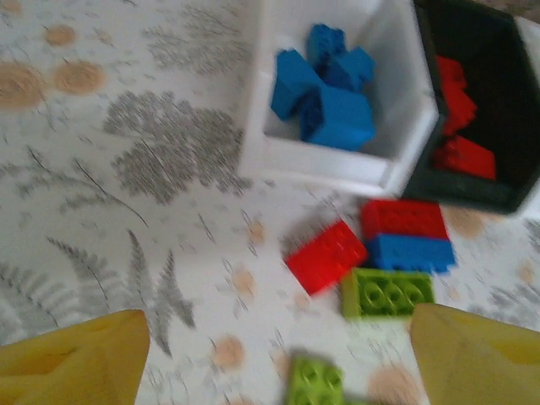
Locate the black tray near <472, 192> first; is the loose red brick near <327, 256> on its left or right side in the image?
Left.
Express, in the camera's frame, the shift needed to bring the lime brick near <386, 293> to the location of the blue brick near <411, 253>: left/right, up/down, forward/back.
Right: 1.9 centimeters / up: 2.6 centimeters / forward: 0.5 centimeters.
Toward the blue brick near <411, 253>, does the black tray near <472, 192> need to move up or down in the image?
Down.
To get the loose red brick near <327, 256> to the black tray near <472, 192>, which way does it have to go in the frame: down or up?
Up.
